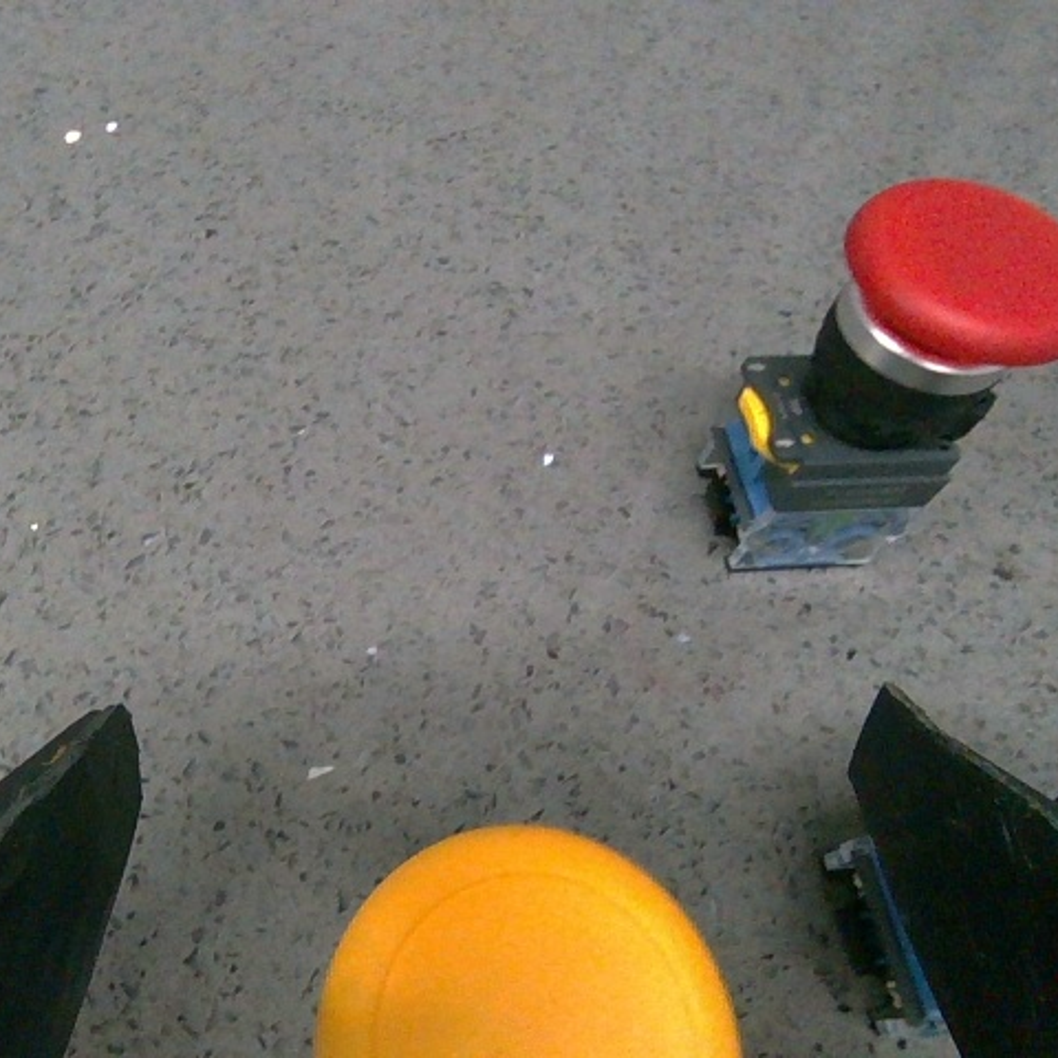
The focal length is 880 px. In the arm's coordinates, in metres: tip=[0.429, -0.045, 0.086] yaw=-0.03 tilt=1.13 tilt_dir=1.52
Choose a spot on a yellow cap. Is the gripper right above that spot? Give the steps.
Yellow cap: pixel (527, 948)
Where the gripper would land: (429, 869)
Offset right in the image ≈ 0.002 m
Offset up in the image ≈ -0.026 m
Image right, in the arm's axes = (cos(yaw), sin(yaw)) = (cos(-0.03), sin(-0.03)) = (1.000, -0.030)
Image up, in the arm's axes = (-sin(yaw), cos(yaw)) = (0.030, 1.000)
Move = offset right × image right + offset up × image up = 0.002 × (1.000, -0.030) + (-0.026) × (0.030, 1.000) = (0.001, -0.026) m
New position = tip + move = (0.429, -0.045) + (0.001, -0.026) = (0.430, -0.071) m
Length of the move = √(0.001² + (-0.026)²) = 0.026 m
Lined up (within 0.02 m)? 0.026 ≥ 0.02, so no
